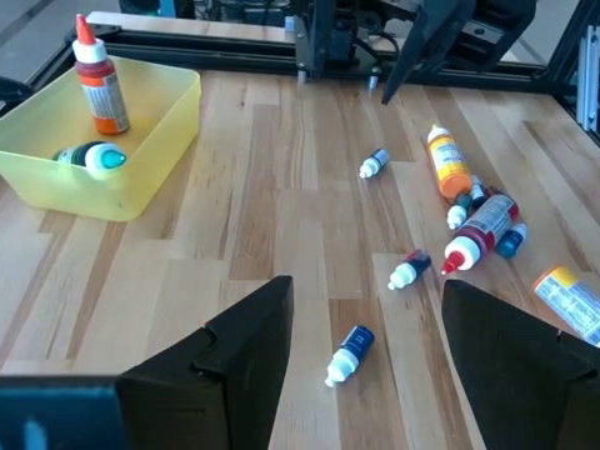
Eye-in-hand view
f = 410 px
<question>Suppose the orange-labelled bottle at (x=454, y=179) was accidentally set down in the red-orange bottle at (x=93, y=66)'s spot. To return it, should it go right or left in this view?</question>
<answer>Right.</answer>
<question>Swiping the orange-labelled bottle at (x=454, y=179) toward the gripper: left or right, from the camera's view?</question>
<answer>Left.</answer>
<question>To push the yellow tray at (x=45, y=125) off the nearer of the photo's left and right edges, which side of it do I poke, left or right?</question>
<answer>Right.</answer>
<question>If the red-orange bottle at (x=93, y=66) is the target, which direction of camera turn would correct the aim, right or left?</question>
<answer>Left.</answer>
